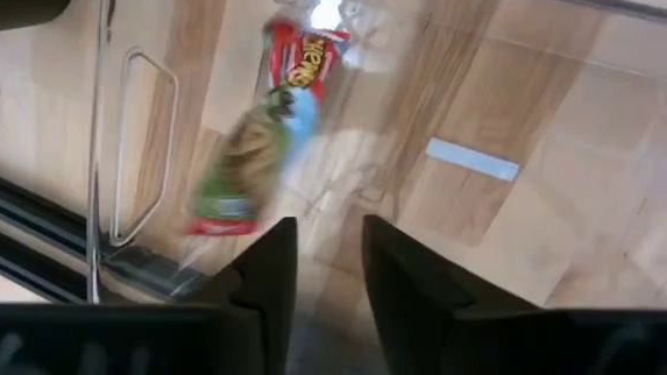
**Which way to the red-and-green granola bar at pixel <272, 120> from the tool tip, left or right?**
left

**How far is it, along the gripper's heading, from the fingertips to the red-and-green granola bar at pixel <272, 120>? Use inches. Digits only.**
4.5

